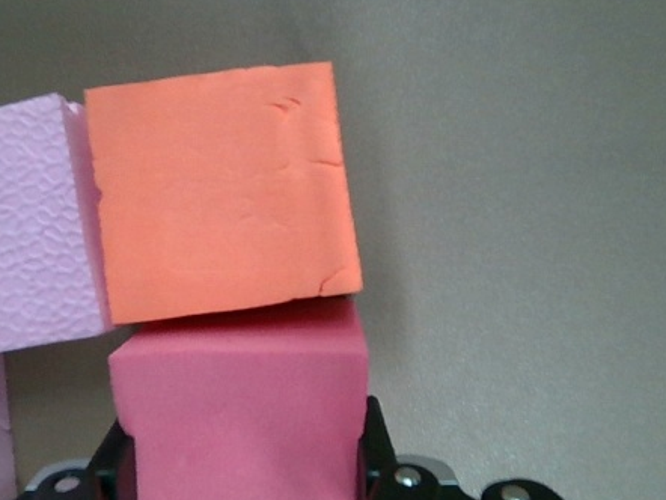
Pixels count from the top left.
Query: Estimate the distance from the camera to the orange block at (220, 195).
Result: Approximately 14.0 cm.
Query: Estimate the distance from the camera to the point at (177, 5).
Result: Approximately 19.9 cm.
Query: Estimate the distance from the camera to the red block at (240, 432).
Result: Approximately 13.0 cm.
